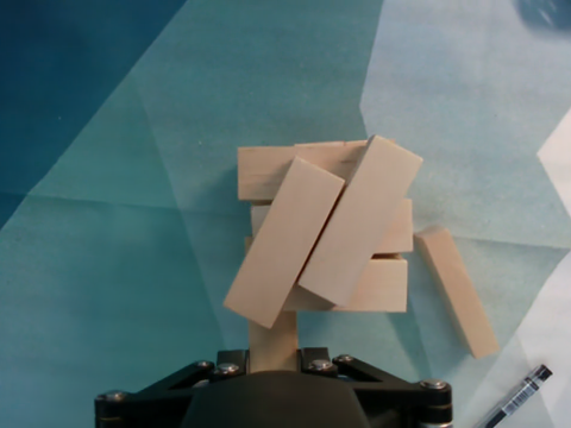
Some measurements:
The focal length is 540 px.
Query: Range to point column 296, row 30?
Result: 31.9 centimeters.
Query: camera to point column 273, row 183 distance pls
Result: I'd say 25.5 centimeters.
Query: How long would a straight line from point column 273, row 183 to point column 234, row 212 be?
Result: Roughly 7.7 centimeters in a straight line.
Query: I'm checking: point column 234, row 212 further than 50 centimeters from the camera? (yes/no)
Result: no
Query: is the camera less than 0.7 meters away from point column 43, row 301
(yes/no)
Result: yes
